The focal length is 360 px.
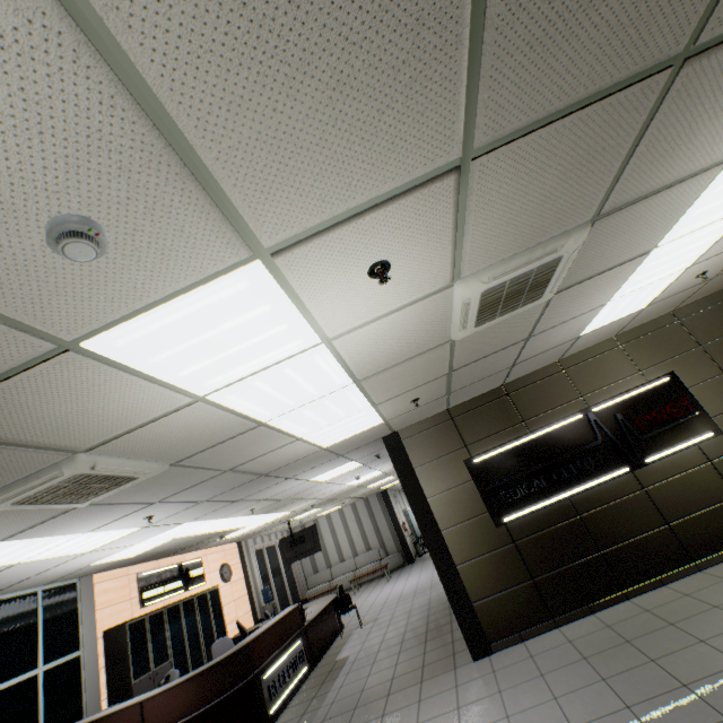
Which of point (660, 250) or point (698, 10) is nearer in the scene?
point (698, 10)

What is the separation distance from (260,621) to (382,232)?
524 inches

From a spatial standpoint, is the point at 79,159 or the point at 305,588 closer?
the point at 79,159

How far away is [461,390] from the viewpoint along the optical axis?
5367 millimetres

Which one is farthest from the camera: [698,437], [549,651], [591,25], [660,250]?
[698,437]

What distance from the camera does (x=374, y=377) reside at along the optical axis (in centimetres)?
355

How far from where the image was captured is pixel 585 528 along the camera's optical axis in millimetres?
5211

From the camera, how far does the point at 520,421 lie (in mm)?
5875

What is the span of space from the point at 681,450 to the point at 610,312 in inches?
97.5

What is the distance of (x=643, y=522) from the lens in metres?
5.10

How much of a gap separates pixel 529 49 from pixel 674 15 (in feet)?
2.08

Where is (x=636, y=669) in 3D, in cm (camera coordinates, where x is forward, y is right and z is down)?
(346, 263, 294)

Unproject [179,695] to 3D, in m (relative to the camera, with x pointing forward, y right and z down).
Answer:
(4.96, -2.51, 4.58)

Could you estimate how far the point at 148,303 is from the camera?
164cm

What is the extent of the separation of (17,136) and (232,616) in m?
13.4

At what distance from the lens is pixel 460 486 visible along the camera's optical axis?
5.73 metres

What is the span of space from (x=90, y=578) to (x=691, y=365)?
1175 centimetres

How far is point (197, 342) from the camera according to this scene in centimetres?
202

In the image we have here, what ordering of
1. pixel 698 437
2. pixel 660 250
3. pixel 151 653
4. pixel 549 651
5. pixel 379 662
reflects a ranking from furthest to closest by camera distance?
pixel 151 653 → pixel 379 662 → pixel 698 437 → pixel 549 651 → pixel 660 250

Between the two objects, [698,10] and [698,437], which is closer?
[698,10]

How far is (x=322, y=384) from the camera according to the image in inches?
126

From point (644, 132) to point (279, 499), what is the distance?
324 inches

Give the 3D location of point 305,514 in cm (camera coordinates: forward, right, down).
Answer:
(1348, -209, 571)
